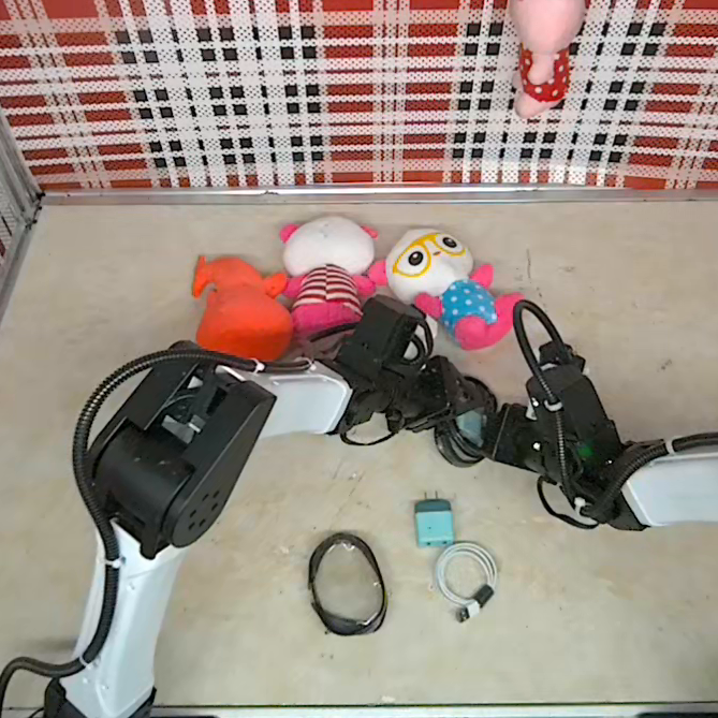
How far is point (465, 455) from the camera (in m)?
0.929
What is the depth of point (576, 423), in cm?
75.3
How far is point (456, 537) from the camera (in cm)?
87.9
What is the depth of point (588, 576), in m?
0.874
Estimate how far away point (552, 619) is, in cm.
84.4
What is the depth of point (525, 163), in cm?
127.4
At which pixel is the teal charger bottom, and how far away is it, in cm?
(435, 521), 88.2 cm
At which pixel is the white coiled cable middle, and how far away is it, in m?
(469, 607), 0.828 m
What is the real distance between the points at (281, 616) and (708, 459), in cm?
48.3
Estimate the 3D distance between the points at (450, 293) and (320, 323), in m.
0.177
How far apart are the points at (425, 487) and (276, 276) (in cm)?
35.5
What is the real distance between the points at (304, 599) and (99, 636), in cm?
29.1
